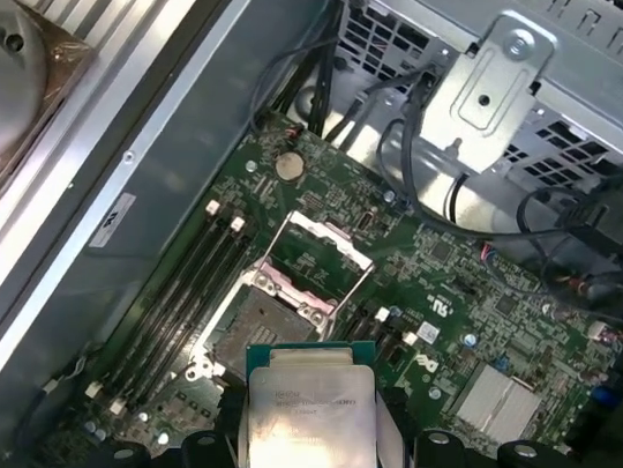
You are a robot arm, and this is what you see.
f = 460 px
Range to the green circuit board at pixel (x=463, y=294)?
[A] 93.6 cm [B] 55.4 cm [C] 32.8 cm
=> C
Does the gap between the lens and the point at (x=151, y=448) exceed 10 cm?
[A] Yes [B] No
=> A
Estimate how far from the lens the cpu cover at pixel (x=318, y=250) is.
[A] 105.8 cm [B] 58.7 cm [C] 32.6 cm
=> C
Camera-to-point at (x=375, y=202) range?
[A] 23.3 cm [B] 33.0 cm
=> B
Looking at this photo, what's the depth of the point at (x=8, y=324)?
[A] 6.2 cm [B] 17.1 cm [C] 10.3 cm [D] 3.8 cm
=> B
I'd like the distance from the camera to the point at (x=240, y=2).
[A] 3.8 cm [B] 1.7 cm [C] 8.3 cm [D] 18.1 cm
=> D
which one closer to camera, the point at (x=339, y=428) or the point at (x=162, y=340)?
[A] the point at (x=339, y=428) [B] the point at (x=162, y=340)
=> A
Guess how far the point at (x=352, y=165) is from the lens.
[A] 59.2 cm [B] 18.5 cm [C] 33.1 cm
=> C
